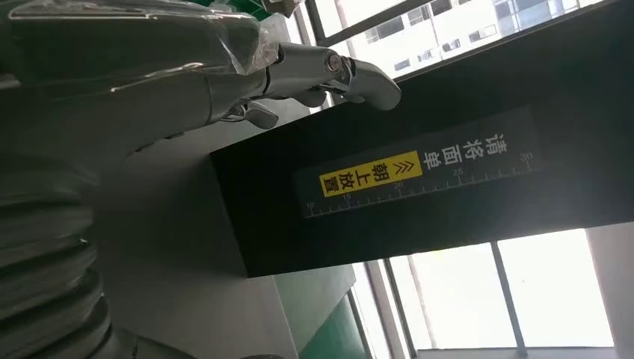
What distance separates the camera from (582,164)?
21.1 cm

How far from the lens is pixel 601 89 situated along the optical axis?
20.0cm

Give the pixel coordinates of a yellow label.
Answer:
(371, 173)

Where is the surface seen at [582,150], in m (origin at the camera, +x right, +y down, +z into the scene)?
(0.173, -0.021, 0.209)

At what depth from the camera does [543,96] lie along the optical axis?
0.212m

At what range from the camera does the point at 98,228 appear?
8.81 inches

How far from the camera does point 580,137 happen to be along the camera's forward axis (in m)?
0.209

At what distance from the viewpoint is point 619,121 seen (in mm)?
200

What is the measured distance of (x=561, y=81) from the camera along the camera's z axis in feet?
0.680

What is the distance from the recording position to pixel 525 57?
21.3 cm

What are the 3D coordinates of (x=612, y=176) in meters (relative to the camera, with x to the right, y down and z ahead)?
(0.190, -0.004, 0.206)
